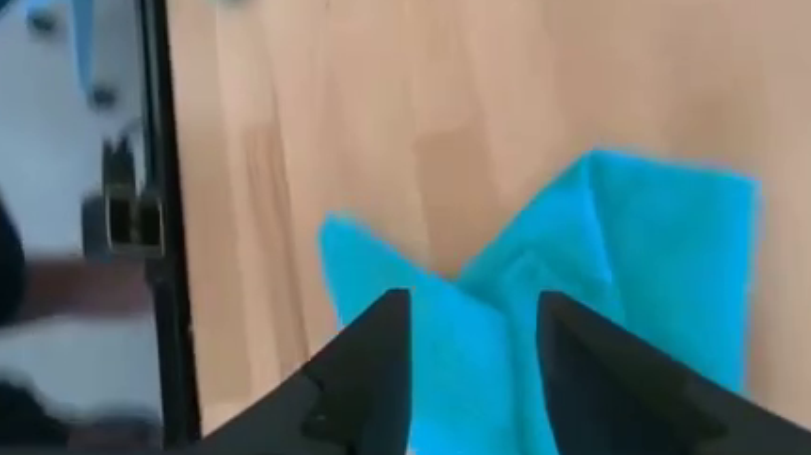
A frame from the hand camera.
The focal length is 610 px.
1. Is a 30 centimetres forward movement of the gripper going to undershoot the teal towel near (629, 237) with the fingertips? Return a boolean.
False
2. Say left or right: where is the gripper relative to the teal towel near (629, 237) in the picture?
Left.
